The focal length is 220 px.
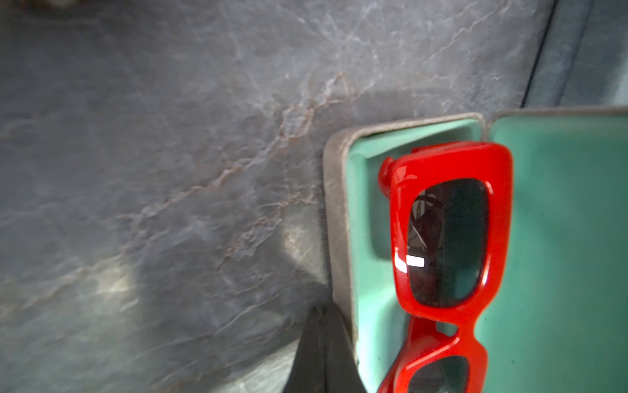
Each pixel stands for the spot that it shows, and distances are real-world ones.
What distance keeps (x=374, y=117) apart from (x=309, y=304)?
0.08 meters

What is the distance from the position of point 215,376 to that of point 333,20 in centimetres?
12.4

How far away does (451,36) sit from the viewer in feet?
0.29

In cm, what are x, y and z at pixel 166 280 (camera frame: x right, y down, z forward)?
(-4.5, 2.4, 6.8)

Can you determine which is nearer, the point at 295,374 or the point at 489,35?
the point at 295,374

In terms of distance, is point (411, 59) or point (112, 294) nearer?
point (112, 294)

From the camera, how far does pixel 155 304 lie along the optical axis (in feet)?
0.23

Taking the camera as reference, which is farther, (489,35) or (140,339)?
(489,35)

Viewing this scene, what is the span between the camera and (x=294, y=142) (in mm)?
74

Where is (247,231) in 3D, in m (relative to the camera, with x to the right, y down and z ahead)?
(-0.022, 0.011, 0.075)

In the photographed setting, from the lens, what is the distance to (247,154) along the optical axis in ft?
0.23

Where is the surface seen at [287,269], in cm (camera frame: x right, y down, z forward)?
(-1.0, 2.6, 8.5)

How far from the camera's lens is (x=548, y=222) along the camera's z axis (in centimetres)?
7.2

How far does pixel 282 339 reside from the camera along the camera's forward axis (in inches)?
3.63

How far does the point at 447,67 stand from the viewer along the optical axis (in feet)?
0.30

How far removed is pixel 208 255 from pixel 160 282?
0.01 meters

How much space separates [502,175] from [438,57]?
0.169 ft

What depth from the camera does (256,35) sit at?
2.43 inches

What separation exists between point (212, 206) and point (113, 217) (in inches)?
0.94

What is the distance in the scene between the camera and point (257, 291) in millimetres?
82

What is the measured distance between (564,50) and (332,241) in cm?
14.3
